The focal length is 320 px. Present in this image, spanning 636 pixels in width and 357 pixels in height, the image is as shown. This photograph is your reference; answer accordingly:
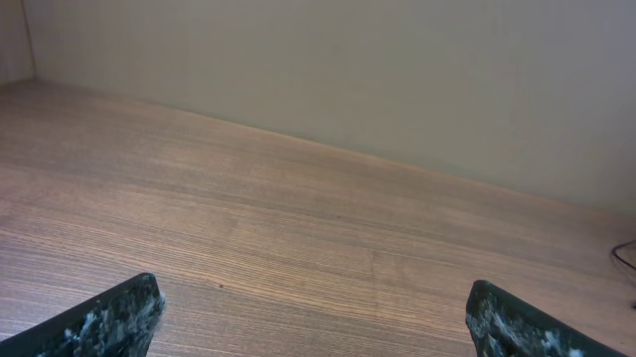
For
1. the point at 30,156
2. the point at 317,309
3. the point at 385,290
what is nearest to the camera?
the point at 317,309

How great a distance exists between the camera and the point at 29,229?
30.3cm

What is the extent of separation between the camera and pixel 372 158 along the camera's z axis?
2.055ft

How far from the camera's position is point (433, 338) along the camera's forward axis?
301 mm

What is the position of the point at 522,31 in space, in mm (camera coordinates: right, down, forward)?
(336, -246, 527)

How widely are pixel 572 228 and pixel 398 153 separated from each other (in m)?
0.330

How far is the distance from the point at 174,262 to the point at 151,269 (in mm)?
20

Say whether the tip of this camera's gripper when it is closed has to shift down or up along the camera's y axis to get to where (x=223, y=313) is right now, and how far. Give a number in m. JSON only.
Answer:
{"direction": "down", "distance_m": 0.082}

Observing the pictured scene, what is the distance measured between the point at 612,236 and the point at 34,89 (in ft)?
3.440

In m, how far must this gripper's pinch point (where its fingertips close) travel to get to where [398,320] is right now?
0.251

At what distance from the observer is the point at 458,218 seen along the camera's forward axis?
1.645 feet

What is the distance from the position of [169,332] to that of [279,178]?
270mm

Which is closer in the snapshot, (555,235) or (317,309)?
(317,309)

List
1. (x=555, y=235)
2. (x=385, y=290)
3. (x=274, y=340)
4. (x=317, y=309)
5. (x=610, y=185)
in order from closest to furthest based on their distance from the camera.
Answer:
(x=274, y=340)
(x=317, y=309)
(x=385, y=290)
(x=555, y=235)
(x=610, y=185)

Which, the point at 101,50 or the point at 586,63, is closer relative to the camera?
the point at 586,63

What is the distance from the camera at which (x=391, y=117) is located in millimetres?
614

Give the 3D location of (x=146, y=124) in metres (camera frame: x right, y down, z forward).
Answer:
(-0.288, -0.092, 0.537)

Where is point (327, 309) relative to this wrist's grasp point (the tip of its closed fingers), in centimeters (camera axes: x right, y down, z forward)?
(0.9, 9.0, 20.8)

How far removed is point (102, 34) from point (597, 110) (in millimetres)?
902

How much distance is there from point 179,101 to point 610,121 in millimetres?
808

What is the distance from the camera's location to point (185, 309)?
0.270 m

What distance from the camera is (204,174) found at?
0.449 meters

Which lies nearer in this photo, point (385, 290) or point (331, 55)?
point (385, 290)

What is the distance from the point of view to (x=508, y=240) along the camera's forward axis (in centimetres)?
48.1

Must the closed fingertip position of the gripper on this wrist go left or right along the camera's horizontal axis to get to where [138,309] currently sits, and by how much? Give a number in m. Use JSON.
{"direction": "left", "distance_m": 0.046}

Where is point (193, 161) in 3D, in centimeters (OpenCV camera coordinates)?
(-18.3, -2.7, 47.0)

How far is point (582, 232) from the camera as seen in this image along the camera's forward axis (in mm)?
559
